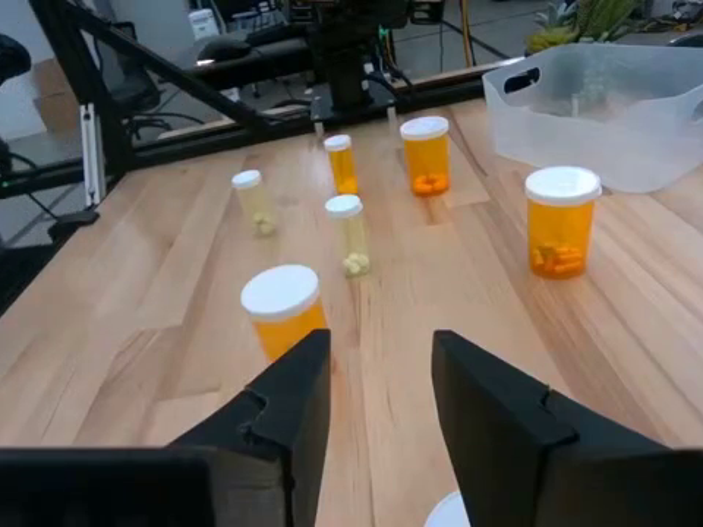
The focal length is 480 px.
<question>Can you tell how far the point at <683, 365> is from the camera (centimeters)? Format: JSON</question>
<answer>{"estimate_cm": 25}</answer>
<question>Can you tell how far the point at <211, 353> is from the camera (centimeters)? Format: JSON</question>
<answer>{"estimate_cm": 33}</answer>
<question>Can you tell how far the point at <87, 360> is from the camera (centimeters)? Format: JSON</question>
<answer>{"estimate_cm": 35}</answer>
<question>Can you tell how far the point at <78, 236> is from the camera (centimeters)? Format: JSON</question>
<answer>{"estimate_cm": 55}</answer>
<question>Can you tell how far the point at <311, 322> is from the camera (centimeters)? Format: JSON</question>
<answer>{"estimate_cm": 26}</answer>
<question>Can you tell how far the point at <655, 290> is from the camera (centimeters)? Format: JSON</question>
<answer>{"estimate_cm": 30}</answer>
